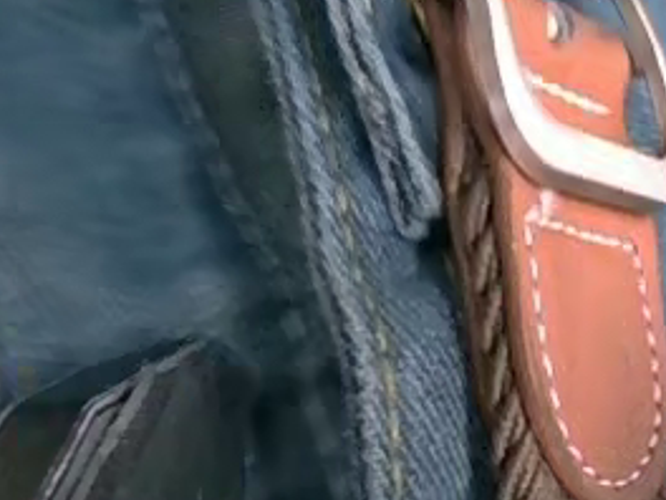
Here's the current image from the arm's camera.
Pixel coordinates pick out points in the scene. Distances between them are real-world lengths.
The spot at pixel x=601, y=488 and the spot at pixel x=41, y=455 are 52 mm apart.
The camera is separated from the spot at pixel x=493, y=453 by 93 mm.
The spot at pixel x=346, y=483 has a depth from the camera of 93 mm.
Measured in 3D, the distance from the spot at pixel x=513, y=152 to the spot at pixel x=346, y=483 is 36 mm.
The distance between the lens and the spot at pixel x=642, y=223 is 111 mm.
In this image, the depth of the spot at pixel x=185, y=89 is roughly 114 mm.
For the spot at pixel x=513, y=152 versus the spot at pixel x=41, y=455, closer to the camera is the spot at pixel x=41, y=455.
As the crow flies, the spot at pixel x=185, y=89 to the spot at pixel x=493, y=453 is 52 mm.
